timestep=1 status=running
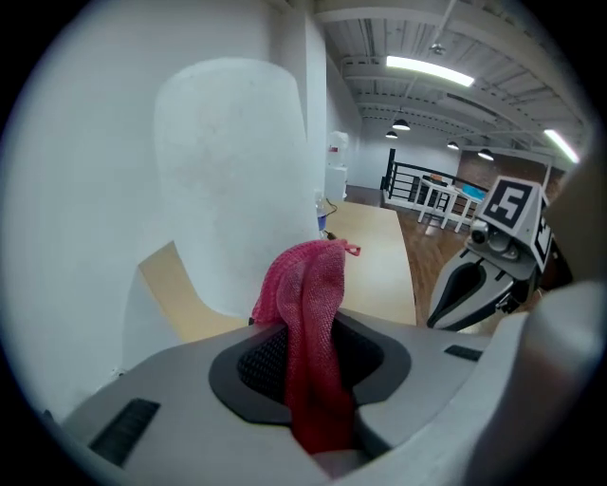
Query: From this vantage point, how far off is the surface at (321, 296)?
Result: 3.7 inches
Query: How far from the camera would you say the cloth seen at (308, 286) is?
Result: 3.9 inches
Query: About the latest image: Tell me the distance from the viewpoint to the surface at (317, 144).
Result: 50.5 inches
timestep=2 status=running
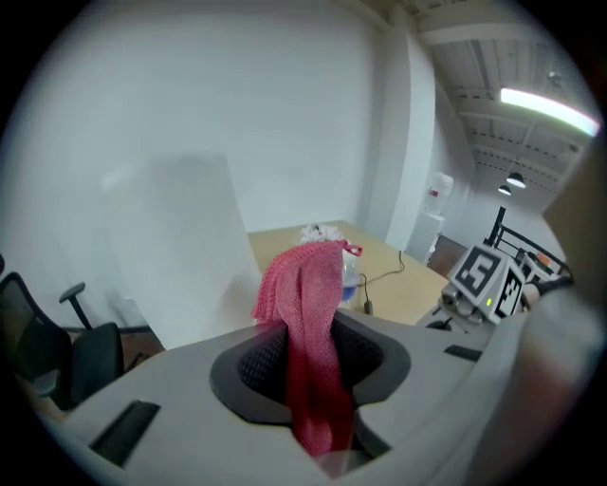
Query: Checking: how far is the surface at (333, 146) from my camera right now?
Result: 33.5 inches
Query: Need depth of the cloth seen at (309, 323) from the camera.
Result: 3.7 inches
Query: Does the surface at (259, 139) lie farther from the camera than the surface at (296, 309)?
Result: yes
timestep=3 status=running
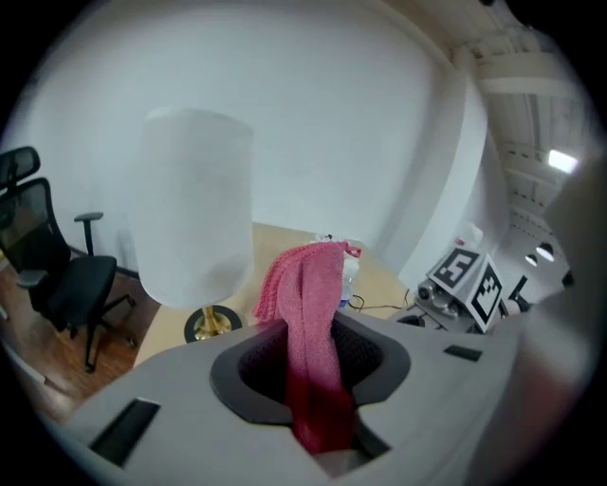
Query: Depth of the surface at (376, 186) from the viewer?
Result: 36.2 inches
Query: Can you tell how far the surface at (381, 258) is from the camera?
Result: 48.2 inches
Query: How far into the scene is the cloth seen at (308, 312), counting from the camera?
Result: 3.6 inches
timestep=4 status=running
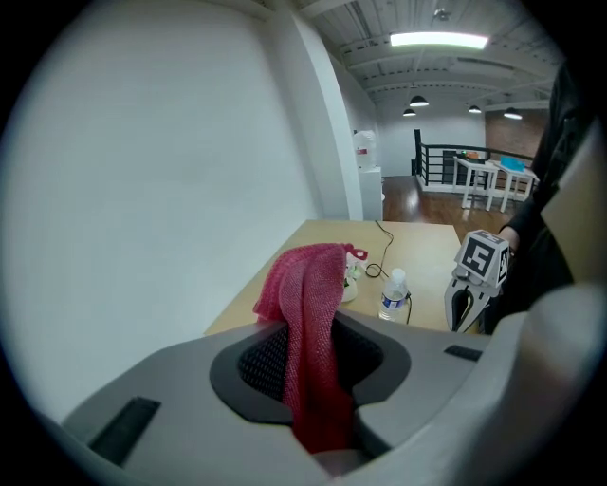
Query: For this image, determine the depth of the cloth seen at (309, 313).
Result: 3.5 inches
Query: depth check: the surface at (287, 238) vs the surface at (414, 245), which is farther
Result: the surface at (287, 238)
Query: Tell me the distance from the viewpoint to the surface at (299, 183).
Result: 41.4 inches
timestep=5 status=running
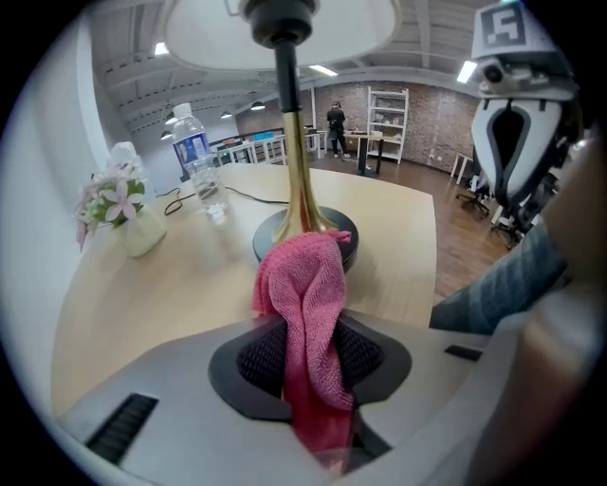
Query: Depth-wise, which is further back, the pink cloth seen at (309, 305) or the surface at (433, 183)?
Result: the surface at (433, 183)
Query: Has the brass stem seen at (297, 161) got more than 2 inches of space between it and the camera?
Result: yes
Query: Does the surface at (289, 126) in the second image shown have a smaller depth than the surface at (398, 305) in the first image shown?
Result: no
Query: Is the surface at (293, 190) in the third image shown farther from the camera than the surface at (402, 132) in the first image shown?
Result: no
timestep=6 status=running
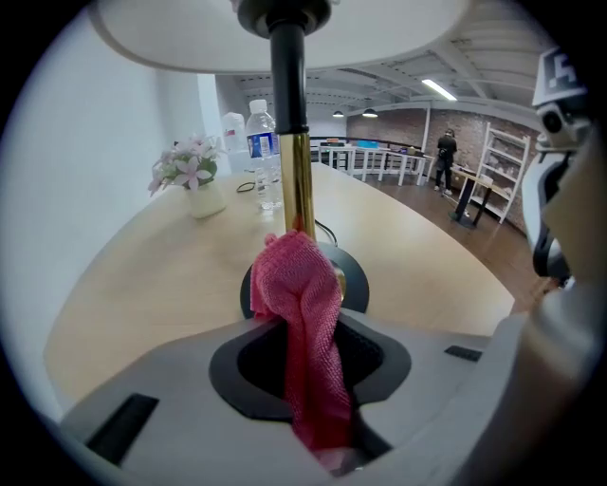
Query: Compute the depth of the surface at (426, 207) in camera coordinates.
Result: 76.6 inches
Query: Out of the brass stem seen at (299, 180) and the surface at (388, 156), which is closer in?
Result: the brass stem seen at (299, 180)
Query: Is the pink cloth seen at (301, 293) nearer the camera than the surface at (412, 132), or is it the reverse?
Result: the pink cloth seen at (301, 293)
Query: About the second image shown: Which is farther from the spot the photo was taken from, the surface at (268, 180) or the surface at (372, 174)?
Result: the surface at (372, 174)
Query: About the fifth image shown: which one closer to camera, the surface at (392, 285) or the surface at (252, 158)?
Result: the surface at (392, 285)
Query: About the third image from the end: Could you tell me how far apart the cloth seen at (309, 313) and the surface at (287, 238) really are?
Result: 36.3 inches
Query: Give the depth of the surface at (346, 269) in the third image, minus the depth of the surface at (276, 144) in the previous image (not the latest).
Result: -128.1 inches
